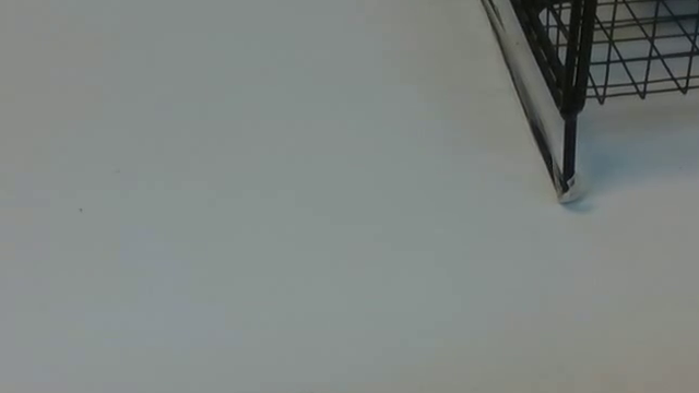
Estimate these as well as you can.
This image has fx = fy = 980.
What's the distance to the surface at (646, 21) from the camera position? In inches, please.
19 in
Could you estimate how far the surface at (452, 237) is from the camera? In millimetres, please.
393 mm
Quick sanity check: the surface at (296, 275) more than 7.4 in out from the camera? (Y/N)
Y
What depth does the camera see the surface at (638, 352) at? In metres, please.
0.34 m
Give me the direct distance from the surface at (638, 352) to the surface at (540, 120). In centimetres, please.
13 cm
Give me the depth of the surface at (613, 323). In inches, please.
14 in
